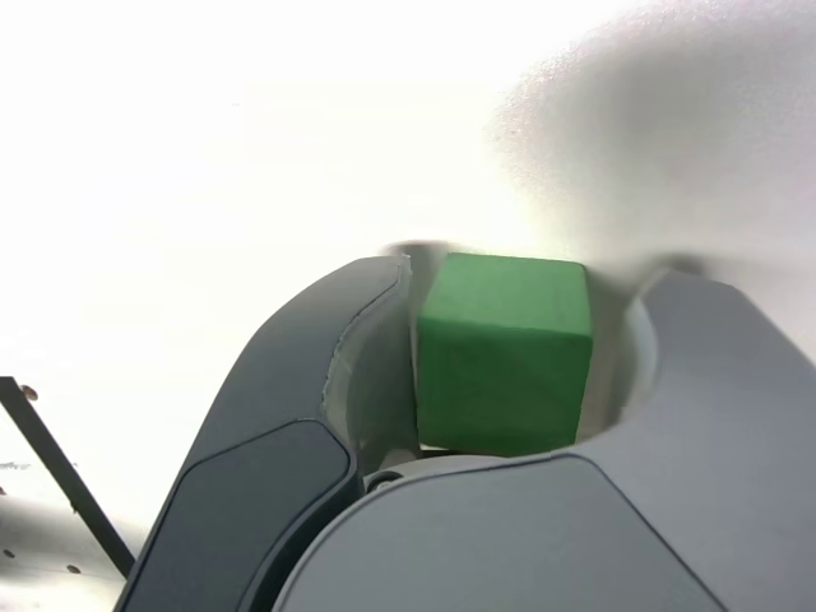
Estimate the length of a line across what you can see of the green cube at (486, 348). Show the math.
True size ≈ 4.1 cm
Edge pixels: (413, 354), (593, 340)
Size in the image = sqrt((593 - 413)^2 + (354 - 340)^2) = 181 px
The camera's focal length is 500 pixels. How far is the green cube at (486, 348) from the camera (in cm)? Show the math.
Distance = focal length * true size / size in the image = 500 * 4.1 / 181 = 11.3 cm
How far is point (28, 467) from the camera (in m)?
0.266
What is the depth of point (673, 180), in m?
0.125
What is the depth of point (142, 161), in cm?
16.0
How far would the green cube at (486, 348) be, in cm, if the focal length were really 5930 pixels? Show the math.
Distance = focal length * true size / size in the image = 5930 * 4.1 / 181 = 134.3 cm
